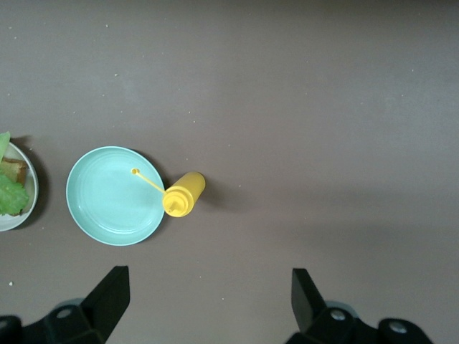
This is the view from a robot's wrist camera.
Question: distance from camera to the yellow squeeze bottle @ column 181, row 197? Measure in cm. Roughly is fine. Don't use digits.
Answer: Forty centimetres.

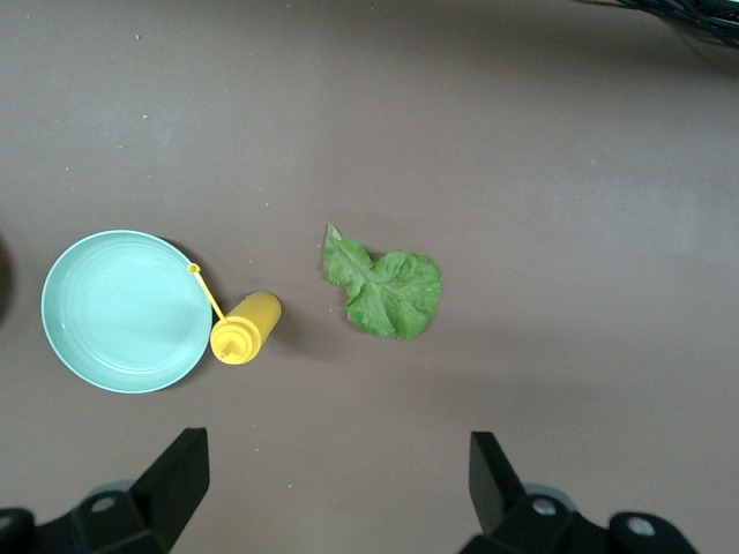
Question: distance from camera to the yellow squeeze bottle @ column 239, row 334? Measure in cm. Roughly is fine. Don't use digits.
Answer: Forty-one centimetres.

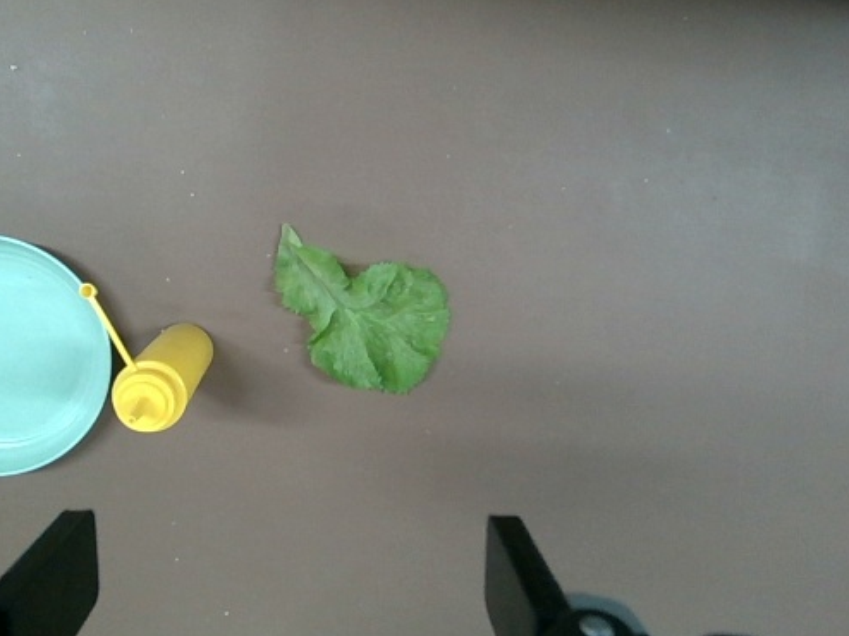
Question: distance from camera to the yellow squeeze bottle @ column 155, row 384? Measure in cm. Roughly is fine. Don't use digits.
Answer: Forty-one centimetres.

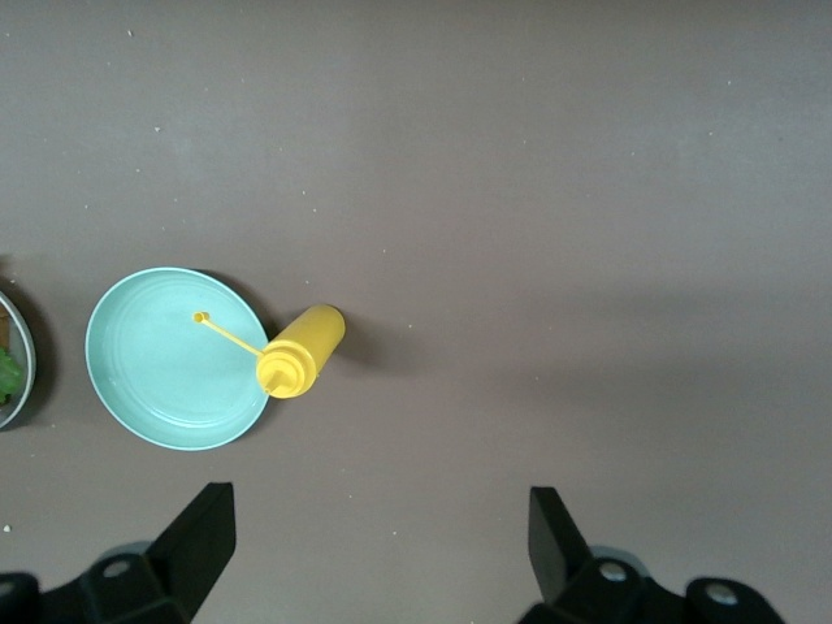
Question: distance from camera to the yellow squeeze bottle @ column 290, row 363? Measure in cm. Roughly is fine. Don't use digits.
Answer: Thirty-eight centimetres.

